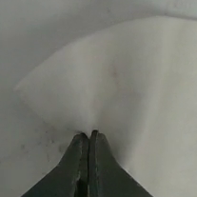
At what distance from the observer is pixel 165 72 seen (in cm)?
17.6

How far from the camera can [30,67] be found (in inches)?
6.17

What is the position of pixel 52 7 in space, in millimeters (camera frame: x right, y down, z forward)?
(-19, -38, 156)

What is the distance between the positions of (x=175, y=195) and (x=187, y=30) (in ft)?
0.273

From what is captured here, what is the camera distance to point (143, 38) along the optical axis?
0.170 meters

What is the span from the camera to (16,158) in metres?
0.161

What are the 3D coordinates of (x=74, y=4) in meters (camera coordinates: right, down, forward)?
(-0.010, -0.040, 0.159)

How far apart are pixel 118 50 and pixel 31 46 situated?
3.9cm

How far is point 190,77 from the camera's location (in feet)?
0.598

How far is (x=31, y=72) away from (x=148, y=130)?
0.203 ft

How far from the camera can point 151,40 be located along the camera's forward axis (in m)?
0.171

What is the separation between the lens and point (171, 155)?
186 millimetres

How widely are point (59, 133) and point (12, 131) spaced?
21 millimetres

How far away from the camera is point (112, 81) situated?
16.9 cm

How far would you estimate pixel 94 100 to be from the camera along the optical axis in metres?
0.167

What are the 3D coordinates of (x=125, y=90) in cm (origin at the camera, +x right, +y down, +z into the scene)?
(1.2, -0.4, 17.1)

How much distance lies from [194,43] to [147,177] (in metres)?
0.069
